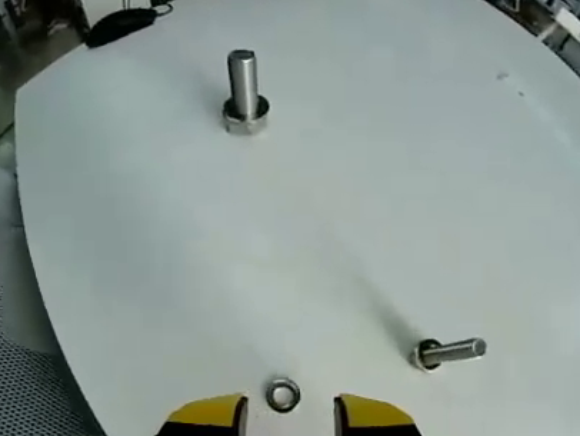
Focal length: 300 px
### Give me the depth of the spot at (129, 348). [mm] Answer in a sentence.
The spot at (129, 348) lies at roughly 150 mm from the camera.

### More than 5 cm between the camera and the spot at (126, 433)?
yes

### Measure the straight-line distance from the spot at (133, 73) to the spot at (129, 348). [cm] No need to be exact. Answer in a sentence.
The estimated distance from the spot at (129, 348) to the spot at (133, 73) is 28 cm.

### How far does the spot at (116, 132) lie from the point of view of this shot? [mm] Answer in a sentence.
The distance from the camera to the spot at (116, 132) is 232 mm.

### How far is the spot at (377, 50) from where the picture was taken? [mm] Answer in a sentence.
Looking through the camera, the spot at (377, 50) is about 312 mm away.

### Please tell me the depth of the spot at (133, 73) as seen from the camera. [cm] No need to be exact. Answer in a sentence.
The camera sees the spot at (133, 73) at a depth of 28 cm.

